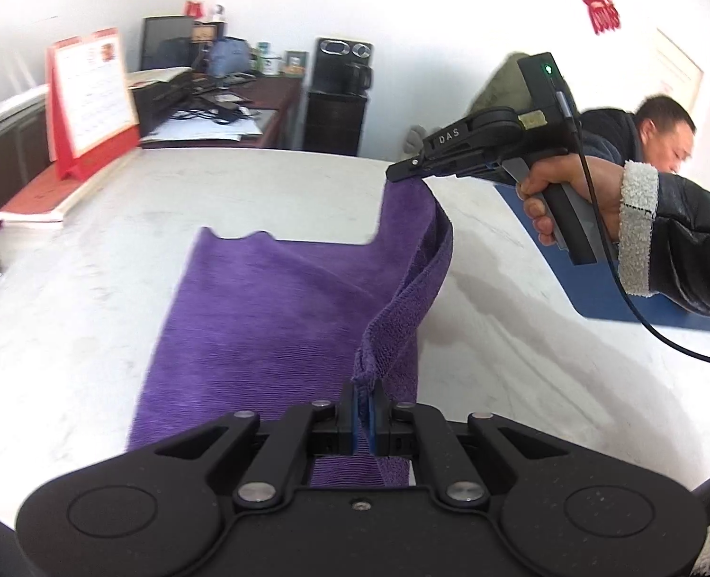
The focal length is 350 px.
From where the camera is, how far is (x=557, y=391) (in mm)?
312

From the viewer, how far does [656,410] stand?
29.8 cm

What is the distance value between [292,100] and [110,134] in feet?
2.958

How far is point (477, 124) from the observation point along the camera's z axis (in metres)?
0.262

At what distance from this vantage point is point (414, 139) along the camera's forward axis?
198.4 centimetres

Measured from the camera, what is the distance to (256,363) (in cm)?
28.8

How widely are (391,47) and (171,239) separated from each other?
5.978ft

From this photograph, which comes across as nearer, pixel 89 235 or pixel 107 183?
pixel 89 235

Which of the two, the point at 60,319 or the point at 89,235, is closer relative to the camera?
the point at 60,319

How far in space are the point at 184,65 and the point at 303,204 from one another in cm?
155.5

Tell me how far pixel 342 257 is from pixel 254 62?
1.750 m

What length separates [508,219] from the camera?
57.2 centimetres

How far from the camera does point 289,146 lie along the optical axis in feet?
6.214

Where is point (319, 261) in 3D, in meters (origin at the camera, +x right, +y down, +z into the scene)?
(-0.040, -0.030, 0.399)

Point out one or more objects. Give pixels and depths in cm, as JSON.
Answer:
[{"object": "worktop", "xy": [520, 359], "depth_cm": 33.7}]

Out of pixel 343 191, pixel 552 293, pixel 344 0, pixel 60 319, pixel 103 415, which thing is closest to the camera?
pixel 103 415

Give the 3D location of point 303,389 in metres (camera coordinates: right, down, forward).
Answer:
(-0.041, 0.081, 0.278)

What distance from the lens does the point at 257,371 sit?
0.930ft
